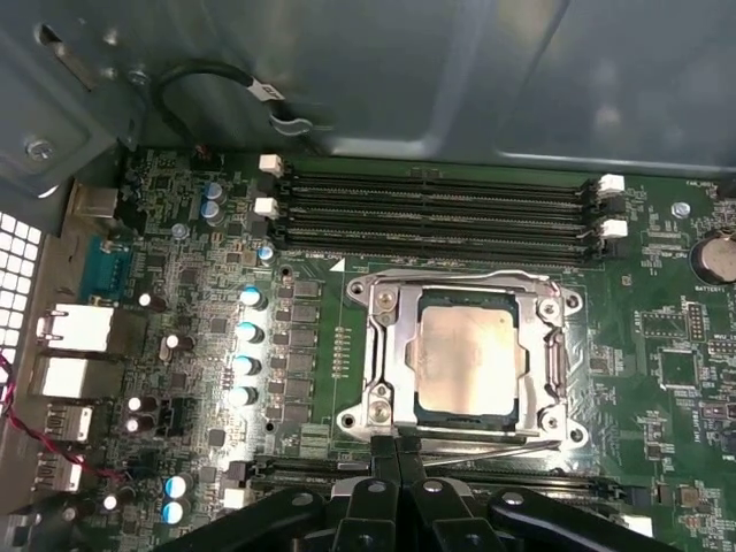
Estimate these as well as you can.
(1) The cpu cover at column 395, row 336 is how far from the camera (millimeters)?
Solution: 190
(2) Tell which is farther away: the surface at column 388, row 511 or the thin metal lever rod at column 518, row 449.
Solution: thin metal lever rod at column 518, row 449
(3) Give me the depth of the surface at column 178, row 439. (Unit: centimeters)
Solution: 18.6
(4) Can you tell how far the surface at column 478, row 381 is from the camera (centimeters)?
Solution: 18.4
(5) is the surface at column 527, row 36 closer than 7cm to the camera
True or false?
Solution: false
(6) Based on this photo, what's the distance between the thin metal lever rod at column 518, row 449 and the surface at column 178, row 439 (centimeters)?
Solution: 13.8
